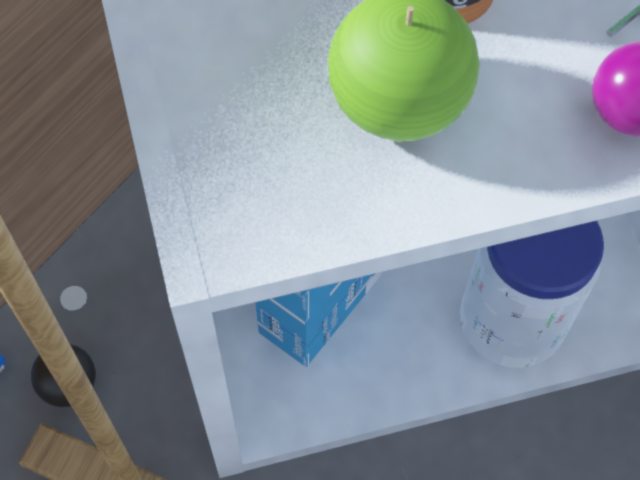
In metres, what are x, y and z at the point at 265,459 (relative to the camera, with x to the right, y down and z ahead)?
(-0.036, 0.144, 0.744)

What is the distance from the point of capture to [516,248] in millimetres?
667

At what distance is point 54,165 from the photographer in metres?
1.229

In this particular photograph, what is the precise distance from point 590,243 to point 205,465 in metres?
0.292

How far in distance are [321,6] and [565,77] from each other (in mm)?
124

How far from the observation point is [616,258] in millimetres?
808

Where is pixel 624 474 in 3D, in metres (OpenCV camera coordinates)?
(0.203, 0.156, 0.757)

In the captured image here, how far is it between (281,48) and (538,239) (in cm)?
21.2

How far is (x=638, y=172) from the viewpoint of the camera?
1.706 feet

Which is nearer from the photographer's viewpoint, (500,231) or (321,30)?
(500,231)

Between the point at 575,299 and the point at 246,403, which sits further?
the point at 246,403

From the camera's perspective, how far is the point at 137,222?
83.6 cm

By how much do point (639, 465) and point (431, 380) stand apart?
15.0 cm

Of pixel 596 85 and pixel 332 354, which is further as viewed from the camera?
pixel 332 354

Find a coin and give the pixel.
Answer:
[73,298]

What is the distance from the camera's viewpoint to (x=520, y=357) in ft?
2.453

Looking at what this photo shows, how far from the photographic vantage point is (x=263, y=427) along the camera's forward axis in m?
0.752

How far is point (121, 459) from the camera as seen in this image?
0.651 m
